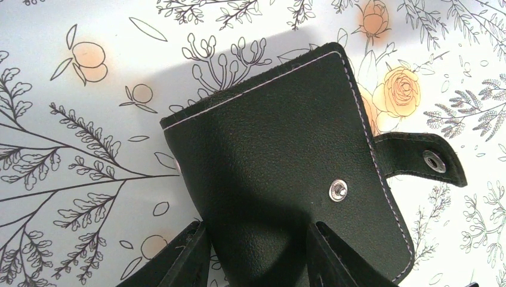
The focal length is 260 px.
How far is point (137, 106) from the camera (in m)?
0.091
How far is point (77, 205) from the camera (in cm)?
8.4
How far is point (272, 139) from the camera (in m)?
0.089
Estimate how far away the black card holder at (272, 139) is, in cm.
9.2
